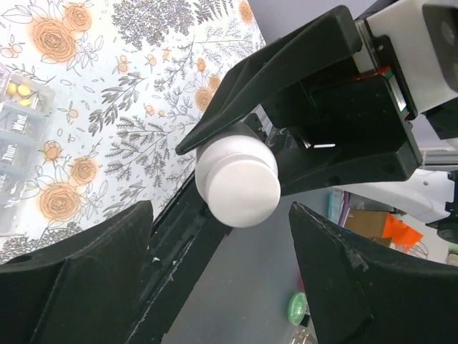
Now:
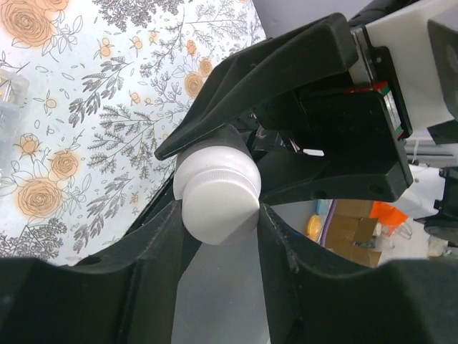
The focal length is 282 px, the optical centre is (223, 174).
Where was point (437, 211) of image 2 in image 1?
[449, 213]
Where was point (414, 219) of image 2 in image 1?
[427, 224]
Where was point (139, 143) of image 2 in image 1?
[152, 153]
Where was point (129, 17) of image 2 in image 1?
[144, 37]
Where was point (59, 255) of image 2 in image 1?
hidden
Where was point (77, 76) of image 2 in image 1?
[97, 89]
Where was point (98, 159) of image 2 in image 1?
[114, 167]
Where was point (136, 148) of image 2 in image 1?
[150, 158]
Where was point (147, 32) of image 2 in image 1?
[160, 51]
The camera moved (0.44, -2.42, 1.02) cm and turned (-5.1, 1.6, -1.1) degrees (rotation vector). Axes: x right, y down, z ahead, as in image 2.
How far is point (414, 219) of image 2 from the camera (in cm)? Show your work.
In image 1: (427, 224)
Lens distortion: small
Without the rotation = (427, 224) rotated by (5.1, -1.6, 1.1) degrees = (412, 201)
Parallax in y = 201 - 219 = -18 px
Pixels from centre = 201 - 174 = 27 px
Depth = (focal length · move down - pixels from centre · move ahead) / parallax = (282 · (-2.42) - 27 · 1.02) / (-18) = (-682.44 - 27.54) / (-18) = -709.98 / (-18) = 39.4 cm
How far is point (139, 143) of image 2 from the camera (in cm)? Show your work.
In image 1: (152, 153)
Lens distortion: small
Without the rotation = (152, 153) rotated by (5.1, -1.6, 1.1) degrees = (143, 126)
Parallax in y = 126 - 143 = -17 px
Pixels from centre = 126 - 174 = -48 px
Depth = (focal length · move down - pixels from centre · move ahead) / parallax = (282 · (-2.42) - (-48) · 1.02) / (-17) = (-682.44 - (-48.96)) / (-17) = -633.48 / (-17) = 37.3 cm
